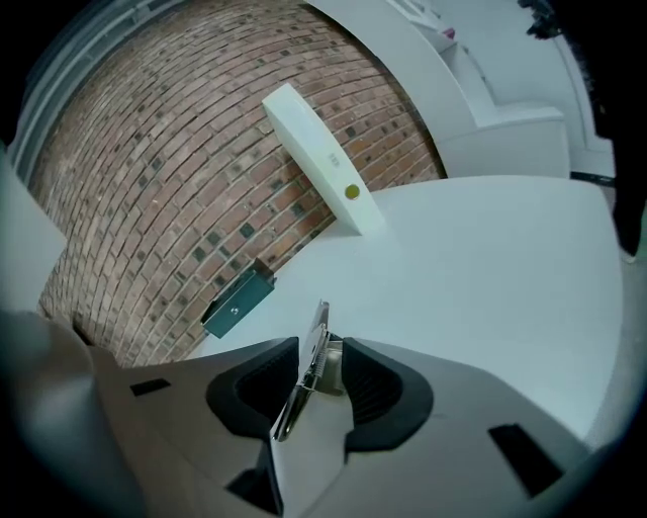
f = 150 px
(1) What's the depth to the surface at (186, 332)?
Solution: 48.2 cm
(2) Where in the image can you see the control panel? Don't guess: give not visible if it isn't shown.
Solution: not visible
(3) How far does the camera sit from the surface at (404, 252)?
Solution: 19.6 cm
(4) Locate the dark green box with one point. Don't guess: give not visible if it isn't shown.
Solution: (238, 299)
